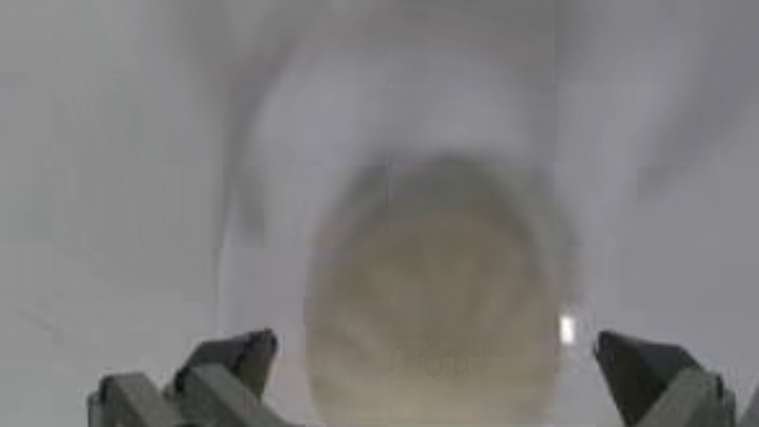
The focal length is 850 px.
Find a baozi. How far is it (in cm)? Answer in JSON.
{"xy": [436, 291], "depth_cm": 28.2}
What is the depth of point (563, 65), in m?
0.278
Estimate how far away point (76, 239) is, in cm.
28.5
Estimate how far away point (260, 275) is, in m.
0.273
